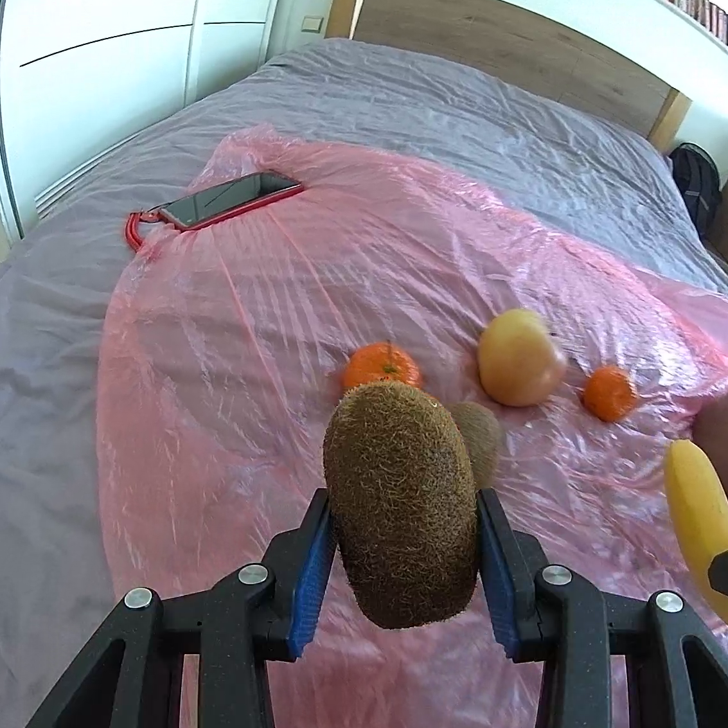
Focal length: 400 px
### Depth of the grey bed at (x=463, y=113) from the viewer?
82.2 cm

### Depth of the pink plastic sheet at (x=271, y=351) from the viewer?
22.9 cm

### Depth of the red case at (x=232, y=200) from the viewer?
34.2 cm

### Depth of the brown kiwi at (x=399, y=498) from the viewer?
8.8 cm

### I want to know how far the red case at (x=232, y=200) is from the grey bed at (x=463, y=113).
79.4 cm

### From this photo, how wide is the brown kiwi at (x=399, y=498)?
3.6 cm

